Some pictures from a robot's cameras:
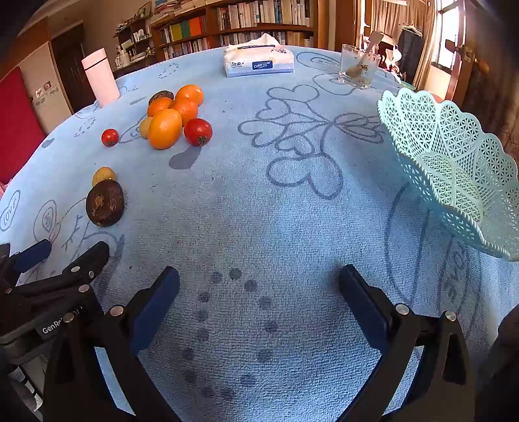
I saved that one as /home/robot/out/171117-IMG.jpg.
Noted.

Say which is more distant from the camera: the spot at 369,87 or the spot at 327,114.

The spot at 369,87

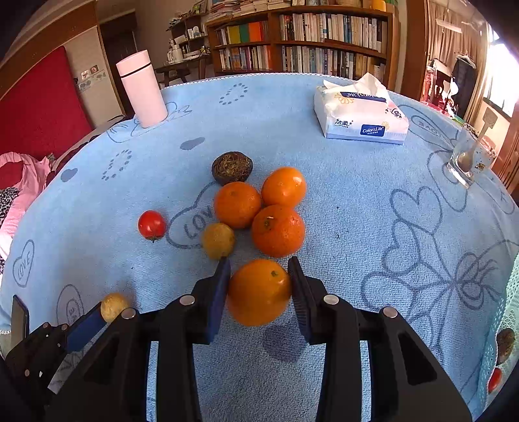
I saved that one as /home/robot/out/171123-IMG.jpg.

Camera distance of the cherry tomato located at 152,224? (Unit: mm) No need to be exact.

158 mm

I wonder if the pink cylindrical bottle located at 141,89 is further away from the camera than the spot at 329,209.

Yes

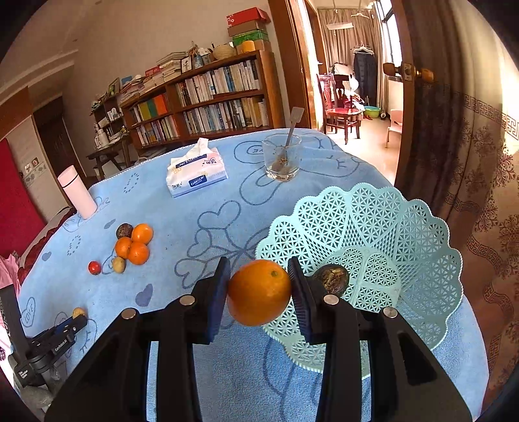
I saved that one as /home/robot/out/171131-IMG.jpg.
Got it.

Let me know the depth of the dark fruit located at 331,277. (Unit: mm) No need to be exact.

180 mm

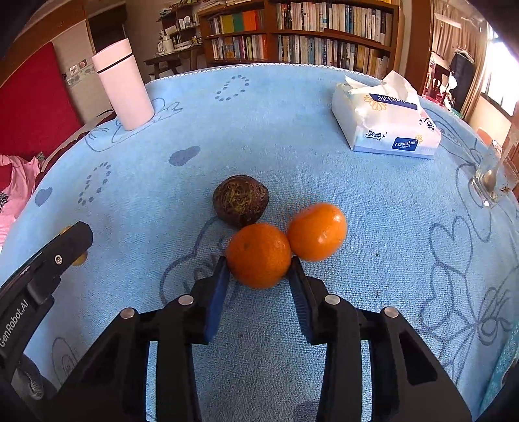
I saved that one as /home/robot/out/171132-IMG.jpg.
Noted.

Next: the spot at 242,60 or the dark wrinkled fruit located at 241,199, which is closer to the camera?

The dark wrinkled fruit located at 241,199

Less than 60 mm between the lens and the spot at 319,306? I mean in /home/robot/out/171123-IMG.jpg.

No

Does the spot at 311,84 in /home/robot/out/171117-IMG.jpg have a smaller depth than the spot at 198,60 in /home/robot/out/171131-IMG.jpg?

Yes

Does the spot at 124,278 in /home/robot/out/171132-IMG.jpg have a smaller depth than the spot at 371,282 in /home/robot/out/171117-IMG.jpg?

No

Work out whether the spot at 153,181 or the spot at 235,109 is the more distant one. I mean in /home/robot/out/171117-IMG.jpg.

The spot at 235,109

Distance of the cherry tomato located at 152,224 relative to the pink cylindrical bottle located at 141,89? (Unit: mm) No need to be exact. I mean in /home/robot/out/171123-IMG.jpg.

287 mm

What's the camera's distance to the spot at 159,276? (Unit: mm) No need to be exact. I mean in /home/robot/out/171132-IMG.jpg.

129 mm

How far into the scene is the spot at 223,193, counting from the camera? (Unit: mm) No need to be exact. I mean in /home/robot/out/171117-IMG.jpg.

146 mm

